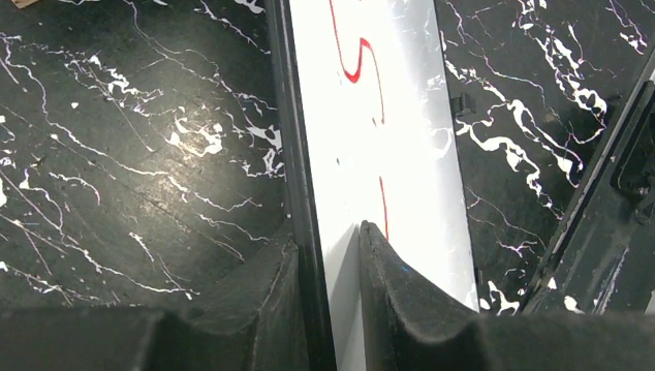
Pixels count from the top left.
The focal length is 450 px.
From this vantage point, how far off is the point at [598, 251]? 447 mm.
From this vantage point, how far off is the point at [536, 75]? 435 mm.
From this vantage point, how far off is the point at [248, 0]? 364 mm.
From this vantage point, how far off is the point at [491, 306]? 412 mm.
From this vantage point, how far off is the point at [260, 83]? 364 mm.
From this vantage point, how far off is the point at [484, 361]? 37 mm.
